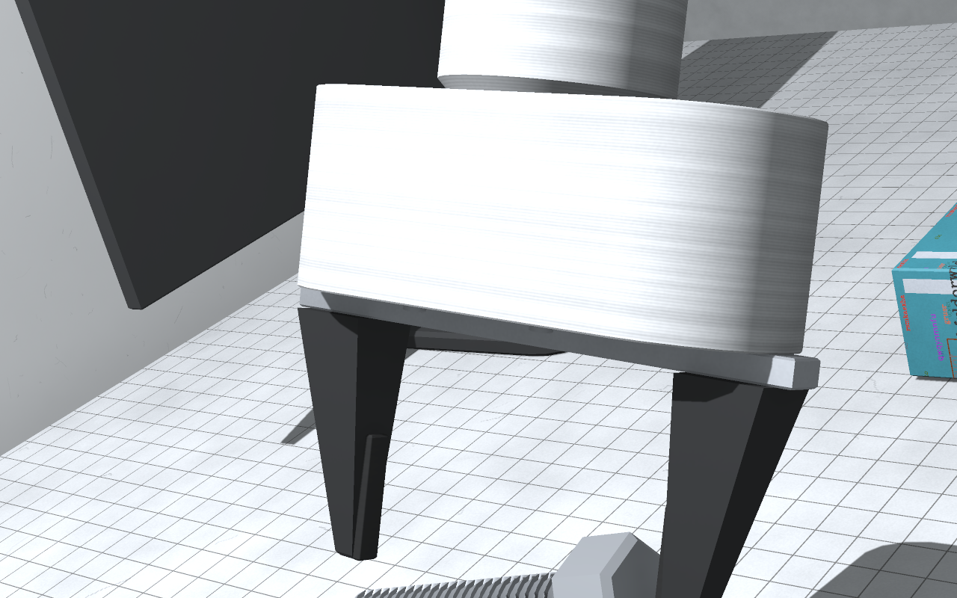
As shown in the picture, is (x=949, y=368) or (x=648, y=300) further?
(x=949, y=368)

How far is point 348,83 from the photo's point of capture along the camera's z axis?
0.718 meters

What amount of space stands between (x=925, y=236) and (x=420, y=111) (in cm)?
34.6

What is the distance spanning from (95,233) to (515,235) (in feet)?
1.824

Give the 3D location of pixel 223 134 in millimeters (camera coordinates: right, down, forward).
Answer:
(-105, -68, 660)

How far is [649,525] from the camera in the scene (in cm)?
57.3

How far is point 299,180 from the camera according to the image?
2.280 feet

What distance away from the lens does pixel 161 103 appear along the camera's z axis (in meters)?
0.635

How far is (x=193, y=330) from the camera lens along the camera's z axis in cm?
88.2

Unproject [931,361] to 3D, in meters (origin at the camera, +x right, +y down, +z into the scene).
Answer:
(0.173, 0.024, 0.611)

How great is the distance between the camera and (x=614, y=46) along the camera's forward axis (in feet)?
1.041

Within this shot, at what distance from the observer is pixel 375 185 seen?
0.340m

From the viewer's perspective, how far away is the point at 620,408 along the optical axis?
2.183 feet

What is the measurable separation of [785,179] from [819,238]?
1.614 ft

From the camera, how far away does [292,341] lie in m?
0.837

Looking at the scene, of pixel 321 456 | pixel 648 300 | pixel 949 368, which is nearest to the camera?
pixel 648 300

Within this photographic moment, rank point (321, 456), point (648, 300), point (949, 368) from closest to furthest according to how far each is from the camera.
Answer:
point (648, 300) < point (321, 456) < point (949, 368)

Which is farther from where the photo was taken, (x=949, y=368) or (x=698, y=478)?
(x=949, y=368)

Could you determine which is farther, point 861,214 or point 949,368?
point 861,214

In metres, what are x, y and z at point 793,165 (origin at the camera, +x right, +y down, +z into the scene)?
(0.059, -0.025, 0.300)

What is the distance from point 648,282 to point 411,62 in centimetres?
47.0

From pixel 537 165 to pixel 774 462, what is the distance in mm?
74

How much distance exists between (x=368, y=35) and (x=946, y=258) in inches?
10.98
